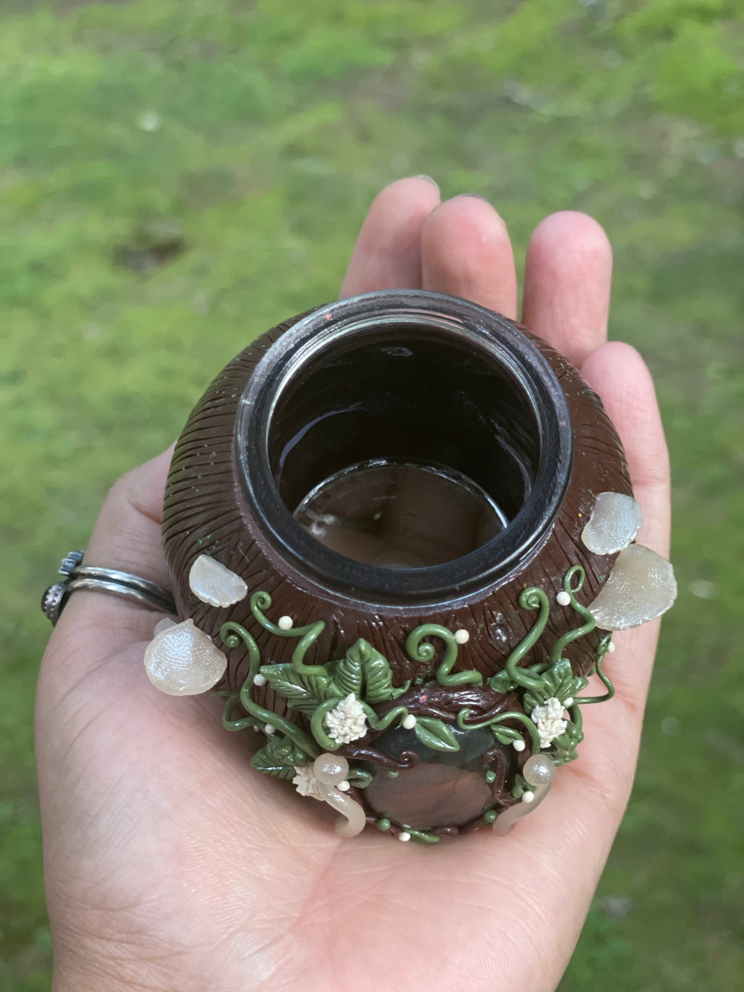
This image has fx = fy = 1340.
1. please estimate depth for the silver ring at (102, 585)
around 22 cm
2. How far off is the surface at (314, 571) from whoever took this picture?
around 17 cm
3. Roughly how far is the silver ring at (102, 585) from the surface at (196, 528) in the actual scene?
around 5 cm
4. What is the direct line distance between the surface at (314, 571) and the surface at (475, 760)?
around 3 cm
